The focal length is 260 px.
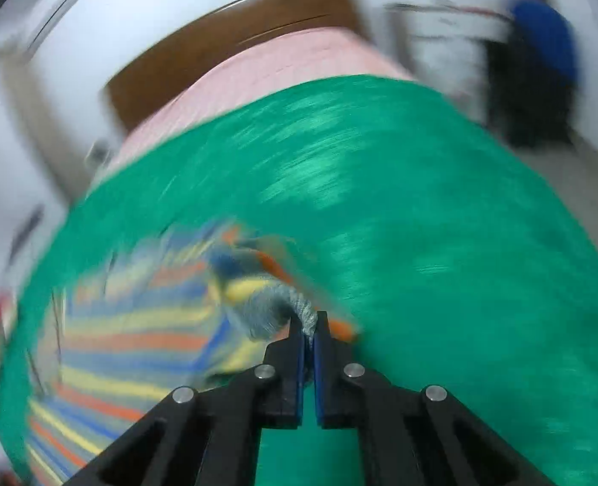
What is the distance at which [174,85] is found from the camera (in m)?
1.366

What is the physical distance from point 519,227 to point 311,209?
0.677ft

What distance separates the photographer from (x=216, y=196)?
0.378m

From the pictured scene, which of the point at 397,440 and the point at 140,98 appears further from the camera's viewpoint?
the point at 140,98

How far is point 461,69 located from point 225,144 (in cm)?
130.4

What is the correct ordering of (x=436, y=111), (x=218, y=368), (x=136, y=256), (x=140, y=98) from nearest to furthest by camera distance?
(x=218, y=368)
(x=136, y=256)
(x=436, y=111)
(x=140, y=98)

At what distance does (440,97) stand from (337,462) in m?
0.725

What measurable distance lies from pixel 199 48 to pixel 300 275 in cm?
173.8

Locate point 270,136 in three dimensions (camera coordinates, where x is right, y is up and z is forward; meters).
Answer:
(-0.056, 0.211, 0.486)

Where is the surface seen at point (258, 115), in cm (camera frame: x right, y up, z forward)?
(-11.4, 35.4, 66.2)

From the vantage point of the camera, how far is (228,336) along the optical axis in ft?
0.641

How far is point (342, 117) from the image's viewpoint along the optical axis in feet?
1.421

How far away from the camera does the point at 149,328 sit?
0.230 metres

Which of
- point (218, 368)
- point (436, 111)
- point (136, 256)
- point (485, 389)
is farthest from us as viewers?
point (436, 111)

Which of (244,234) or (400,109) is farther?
(400,109)

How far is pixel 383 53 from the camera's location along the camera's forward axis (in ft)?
4.413

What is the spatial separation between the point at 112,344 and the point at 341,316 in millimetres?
261

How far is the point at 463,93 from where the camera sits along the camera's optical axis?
1.057 metres

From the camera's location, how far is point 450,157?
0.864ft

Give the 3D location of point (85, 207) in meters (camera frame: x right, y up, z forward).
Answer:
(-0.869, 0.151, 0.798)

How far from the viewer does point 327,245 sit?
22.8 cm

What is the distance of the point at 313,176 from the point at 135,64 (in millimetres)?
1898

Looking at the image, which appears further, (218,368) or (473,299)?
(218,368)
